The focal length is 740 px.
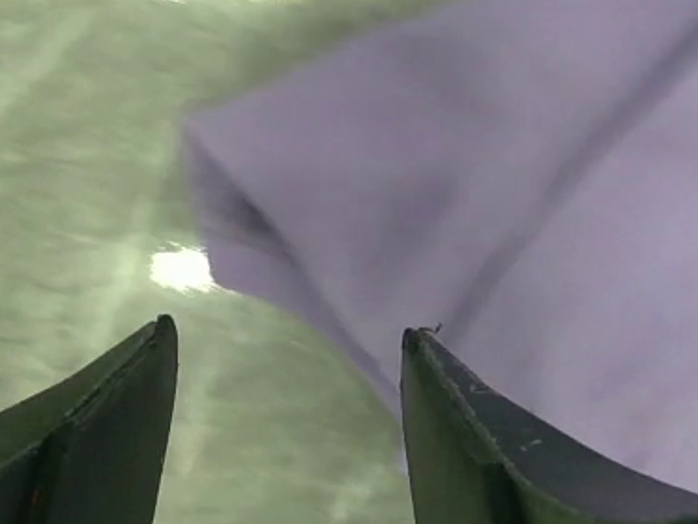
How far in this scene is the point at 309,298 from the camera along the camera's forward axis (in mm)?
245

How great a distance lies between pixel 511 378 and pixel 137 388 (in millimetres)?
168

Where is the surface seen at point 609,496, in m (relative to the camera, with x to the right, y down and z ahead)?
(0.024, 0.022, 0.070)

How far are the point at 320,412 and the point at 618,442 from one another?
10.8cm

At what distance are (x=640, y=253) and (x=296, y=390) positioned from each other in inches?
4.90

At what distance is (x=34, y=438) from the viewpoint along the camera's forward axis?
0.09 metres

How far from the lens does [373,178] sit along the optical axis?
0.23 metres

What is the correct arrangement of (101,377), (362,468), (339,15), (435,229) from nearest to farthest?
(101,377) < (339,15) < (435,229) < (362,468)

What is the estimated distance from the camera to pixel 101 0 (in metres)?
0.21

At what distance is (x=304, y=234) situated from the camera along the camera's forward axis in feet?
0.78

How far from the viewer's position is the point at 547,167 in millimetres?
235

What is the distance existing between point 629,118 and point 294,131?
105 mm

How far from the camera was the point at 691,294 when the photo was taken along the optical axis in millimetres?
251

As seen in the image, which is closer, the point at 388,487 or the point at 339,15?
the point at 339,15

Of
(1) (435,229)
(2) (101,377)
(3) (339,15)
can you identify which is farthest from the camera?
(1) (435,229)

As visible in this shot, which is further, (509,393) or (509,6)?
(509,393)

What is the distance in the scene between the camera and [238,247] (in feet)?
0.78

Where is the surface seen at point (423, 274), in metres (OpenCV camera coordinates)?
(0.025, 0.004, 0.244)

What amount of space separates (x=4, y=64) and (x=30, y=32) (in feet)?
0.04

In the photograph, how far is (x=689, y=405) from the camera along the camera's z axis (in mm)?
264

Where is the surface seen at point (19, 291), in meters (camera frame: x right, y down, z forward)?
(-0.110, 0.010, 0.239)

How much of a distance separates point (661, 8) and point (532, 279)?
0.09m

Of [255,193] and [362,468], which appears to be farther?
[362,468]
